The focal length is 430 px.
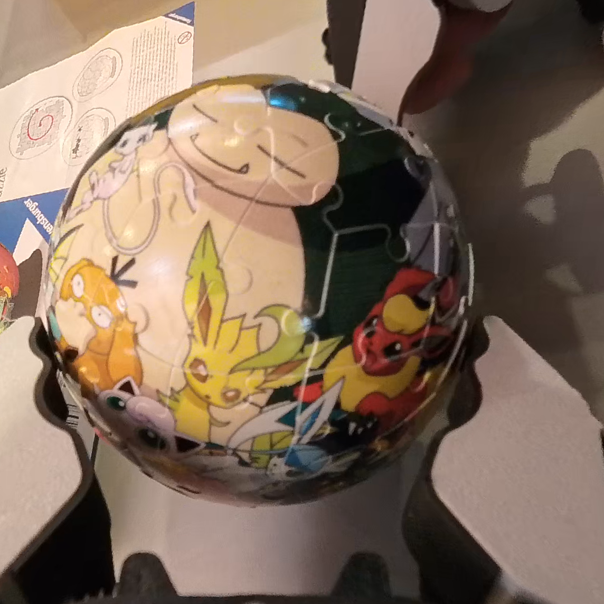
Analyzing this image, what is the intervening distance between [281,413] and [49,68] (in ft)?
1.404

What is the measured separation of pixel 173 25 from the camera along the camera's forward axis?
1.119 ft

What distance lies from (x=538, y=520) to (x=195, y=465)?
6.6 centimetres

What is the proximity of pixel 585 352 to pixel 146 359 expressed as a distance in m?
0.169

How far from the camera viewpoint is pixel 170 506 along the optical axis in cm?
19.1

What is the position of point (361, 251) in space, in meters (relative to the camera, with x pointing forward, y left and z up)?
(0.087, -0.011, 0.009)

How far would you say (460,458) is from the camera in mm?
76

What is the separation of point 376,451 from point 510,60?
0.229m

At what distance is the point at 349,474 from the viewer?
0.103m

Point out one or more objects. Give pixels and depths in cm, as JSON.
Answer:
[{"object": "puzzle ball", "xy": [258, 284], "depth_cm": 8.1}, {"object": "grey worktop", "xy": [244, 542], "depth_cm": 17.7}, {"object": "white instruction sheet", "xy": [91, 92], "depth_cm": 34.0}]

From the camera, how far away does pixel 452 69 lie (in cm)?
20.2

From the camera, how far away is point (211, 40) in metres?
0.320

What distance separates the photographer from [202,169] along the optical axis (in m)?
0.085

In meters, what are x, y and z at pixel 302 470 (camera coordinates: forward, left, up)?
(0.095, 0.000, -0.039)

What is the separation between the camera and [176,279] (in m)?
0.082
